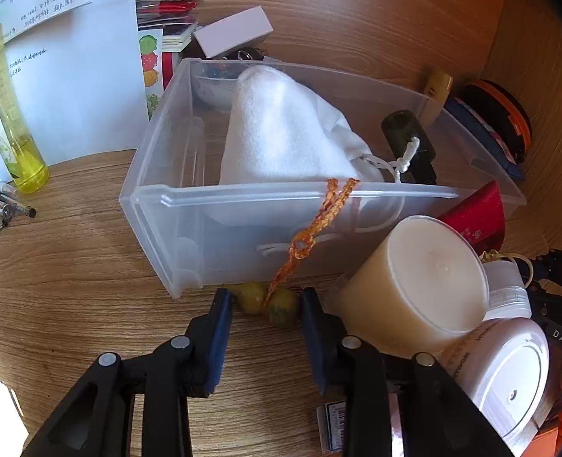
Q: Is the spot at x=460, y=116 farther from the camera than the spot at x=150, y=287?
(1) Yes (2) No
A: (1)
Q: Depth reading at the gourd charm located at x=266, y=301?
(1) 66 millimeters (2) 115 millimeters
A: (2)
Q: What is the depth value of the spot at x=233, y=27?
(1) 177 millimeters (2) 81 millimeters (3) 120 millimeters (4) 263 millimeters
A: (1)
